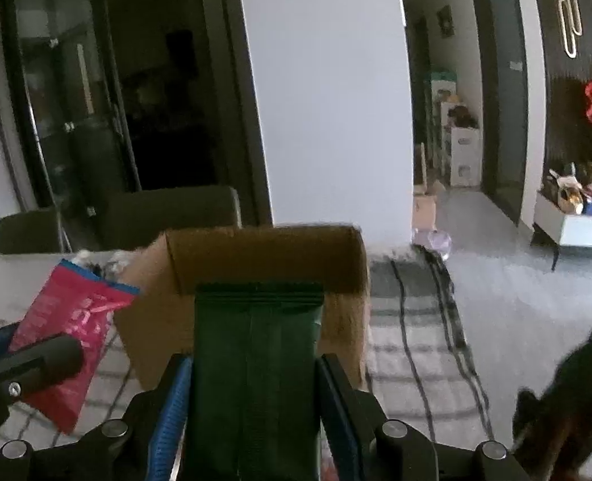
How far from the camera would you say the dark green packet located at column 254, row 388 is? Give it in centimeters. I'd estimate 10.3 centimeters.
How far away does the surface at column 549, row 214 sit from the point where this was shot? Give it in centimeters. Roughly 177.4 centimeters.
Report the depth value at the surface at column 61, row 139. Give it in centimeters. 156.5 centimeters.
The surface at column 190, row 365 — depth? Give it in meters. About 0.103 meters.
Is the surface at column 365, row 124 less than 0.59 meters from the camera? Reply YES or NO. NO
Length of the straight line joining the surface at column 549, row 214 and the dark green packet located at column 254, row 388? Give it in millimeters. Around 2335 millimeters, point to point.
